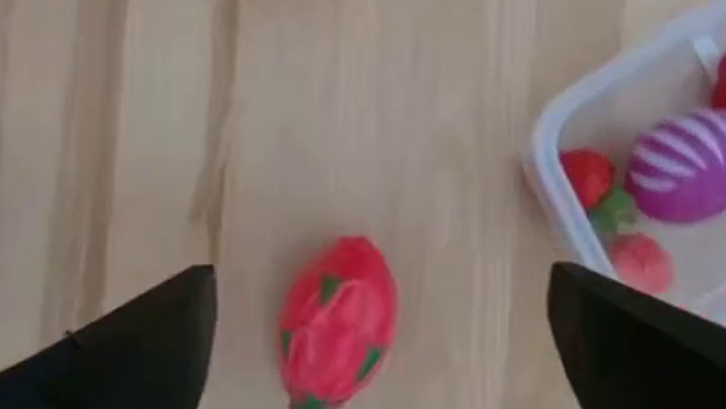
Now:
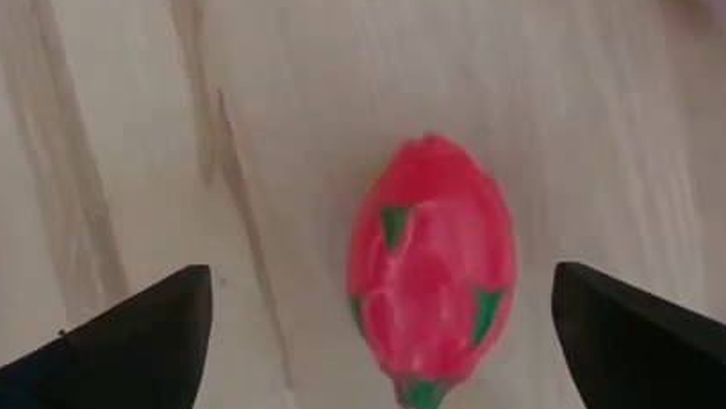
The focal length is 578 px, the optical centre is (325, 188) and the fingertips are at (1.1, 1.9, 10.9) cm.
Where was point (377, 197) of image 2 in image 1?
[320, 268]
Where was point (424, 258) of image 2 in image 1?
[341, 316]
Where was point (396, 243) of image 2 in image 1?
[327, 302]
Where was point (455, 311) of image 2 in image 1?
[350, 356]
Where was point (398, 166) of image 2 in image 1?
[338, 252]
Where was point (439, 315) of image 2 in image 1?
[338, 357]
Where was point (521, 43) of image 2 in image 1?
[432, 194]
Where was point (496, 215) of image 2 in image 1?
[391, 300]
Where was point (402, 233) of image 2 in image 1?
[332, 296]
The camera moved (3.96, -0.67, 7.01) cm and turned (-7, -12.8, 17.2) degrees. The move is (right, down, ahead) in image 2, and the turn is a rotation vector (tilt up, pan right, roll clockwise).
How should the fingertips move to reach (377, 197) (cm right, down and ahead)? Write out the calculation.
In image 1: (320, 268)
Lens distortion: small
Corrected for the turn = (320, 268) rotated by (7, 12.8, -17.2) degrees = (463, 177)
Disparity in x = 463 - 377 = 86 px
Pixels from centre = 463 - 325 = 138 px
Depth = (focal length * move right - pixels from centre * move ahead) / disparity = (578 * 3.96 - 138 * 7.01) / 86 = (2288.88 - 967.38) / 86 = 1321.5 / 86 = 15.4 cm
Right of the camera = (x - centre x) * depth / focal length = (377 - 325) * 15.4 / 578 = 1.4 cm
Down from the camera = (y - centre y) * depth / focal length = (197 - 188) * 15.4 / 578 = 0.2 cm
From the fingertips = (right, down, depth) - fingertips = (1.4, 0.2, 15.4) - (1.1, 1.9, 10.9) = (0.3, -1.7, 4.5) cm
Would closing now pinch that exact spot? no
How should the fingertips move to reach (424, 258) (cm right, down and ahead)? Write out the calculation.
In image 1: (341, 316)
Lens distortion: small
Corrected for the turn = (341, 316) rotated by (7, 12.8, -17.2) degrees = (498, 218)
Disparity in x = 498 - 424 = 74 px
Pixels from centre = 498 - 325 = 173 px
Depth = (focal length * move right - pixels from centre * move ahead) / disparity = (578 * 3.96 - 173 * 7.01) / 74 = (2288.88 - 1212.73) / 74 = 1076.15 / 74 = 14.5 cm
Right of the camera = (x - centre x) * depth / focal length = (424 - 325) * 14.5 / 578 = 2.5 cm
Down from the camera = (y - centre y) * depth / focal length = (258 - 188) * 14.5 / 578 = 1.8 cm
From the fingertips = (right, down, depth) - fingertips = (2.5, 1.8, 14.5) - (1.1, 1.9, 10.9) = (1.4, -0.1, 3.6) cm
Would closing now pinch that exact spot? no
